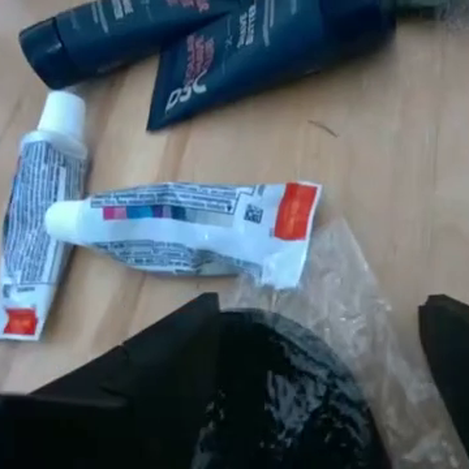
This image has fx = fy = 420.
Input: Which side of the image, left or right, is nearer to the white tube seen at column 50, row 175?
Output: left
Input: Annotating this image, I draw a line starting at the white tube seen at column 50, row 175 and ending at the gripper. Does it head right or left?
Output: right
